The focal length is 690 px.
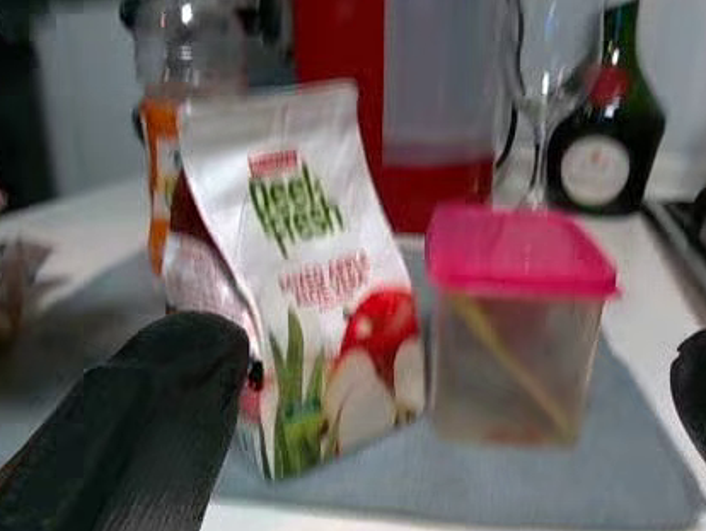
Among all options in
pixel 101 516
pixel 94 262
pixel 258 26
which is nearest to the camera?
pixel 101 516

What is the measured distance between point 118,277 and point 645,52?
0.501 metres

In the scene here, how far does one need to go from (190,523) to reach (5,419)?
0.201m

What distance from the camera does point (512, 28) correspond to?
0.543 m

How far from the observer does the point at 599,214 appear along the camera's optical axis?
22.34 inches

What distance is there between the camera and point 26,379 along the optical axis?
285mm

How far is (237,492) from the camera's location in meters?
0.216

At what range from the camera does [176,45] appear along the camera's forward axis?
36.1 centimetres

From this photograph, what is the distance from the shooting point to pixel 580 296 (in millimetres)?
223

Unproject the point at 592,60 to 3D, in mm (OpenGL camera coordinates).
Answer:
(195, 167, -548)

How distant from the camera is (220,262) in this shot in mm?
222

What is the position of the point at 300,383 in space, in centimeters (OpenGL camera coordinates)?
(-1.7, -3.9, -22.6)

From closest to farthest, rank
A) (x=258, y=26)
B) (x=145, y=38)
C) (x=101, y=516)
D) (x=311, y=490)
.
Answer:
(x=101, y=516)
(x=311, y=490)
(x=145, y=38)
(x=258, y=26)

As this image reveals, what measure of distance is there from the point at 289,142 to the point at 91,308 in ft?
0.580

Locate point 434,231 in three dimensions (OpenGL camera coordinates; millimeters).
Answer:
(32, 13, -270)

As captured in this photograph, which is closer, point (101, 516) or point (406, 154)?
point (101, 516)

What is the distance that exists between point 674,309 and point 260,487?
0.264 metres

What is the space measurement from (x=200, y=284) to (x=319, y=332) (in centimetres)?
4.2

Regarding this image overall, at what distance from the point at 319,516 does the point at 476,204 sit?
0.379m

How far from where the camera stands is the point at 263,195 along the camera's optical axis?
0.763 ft

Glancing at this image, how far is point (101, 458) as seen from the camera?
2.55 inches

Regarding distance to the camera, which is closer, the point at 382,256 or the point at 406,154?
the point at 382,256

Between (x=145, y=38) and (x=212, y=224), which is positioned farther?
(x=145, y=38)
